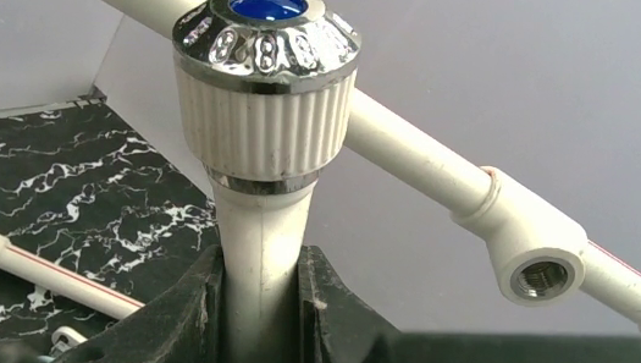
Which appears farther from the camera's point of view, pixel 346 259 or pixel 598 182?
pixel 346 259

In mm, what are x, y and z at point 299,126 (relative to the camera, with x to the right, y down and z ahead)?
(-4, -10, 98)

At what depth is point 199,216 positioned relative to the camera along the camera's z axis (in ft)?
2.556

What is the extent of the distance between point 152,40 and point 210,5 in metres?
0.801

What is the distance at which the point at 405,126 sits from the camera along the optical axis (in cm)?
24.8

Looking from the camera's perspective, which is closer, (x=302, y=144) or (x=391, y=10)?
(x=302, y=144)

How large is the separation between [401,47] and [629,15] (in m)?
0.258

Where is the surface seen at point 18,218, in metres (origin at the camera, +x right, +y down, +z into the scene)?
(-0.339, 0.041, 0.572)

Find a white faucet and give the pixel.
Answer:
(266, 115)

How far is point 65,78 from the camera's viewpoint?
32.90 inches

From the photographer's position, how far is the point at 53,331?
1.618 ft

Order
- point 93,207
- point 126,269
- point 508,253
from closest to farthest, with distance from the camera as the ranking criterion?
point 508,253 < point 126,269 < point 93,207

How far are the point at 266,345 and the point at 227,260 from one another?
2.3 cm

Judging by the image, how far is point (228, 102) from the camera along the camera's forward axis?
9.4 cm

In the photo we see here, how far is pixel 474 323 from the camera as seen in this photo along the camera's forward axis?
76.2 centimetres

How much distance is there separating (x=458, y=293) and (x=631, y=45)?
14.84 inches

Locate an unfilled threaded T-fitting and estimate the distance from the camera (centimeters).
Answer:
(537, 275), 25.5 centimeters

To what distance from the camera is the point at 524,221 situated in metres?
0.254

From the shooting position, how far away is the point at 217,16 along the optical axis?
0.097 m
